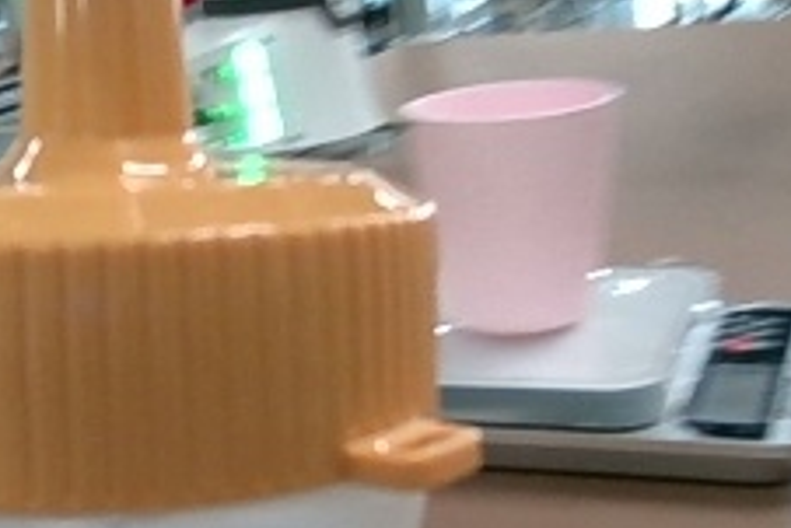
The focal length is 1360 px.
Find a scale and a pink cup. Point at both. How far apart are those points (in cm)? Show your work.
Scale: at (593, 393), depth ≈ 45.8 cm
Pink cup: at (509, 155), depth ≈ 46.7 cm
Gap across the image ≈ 8.7 cm
Depth gap = 46.7 - 45.8 = 0.9 cm
Total distance = √(gap across the image² + depth gap²) = √(8.7² + 0.9²) = 8.7 cm
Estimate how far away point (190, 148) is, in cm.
10.0
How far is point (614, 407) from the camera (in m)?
0.46
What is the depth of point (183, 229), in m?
0.08
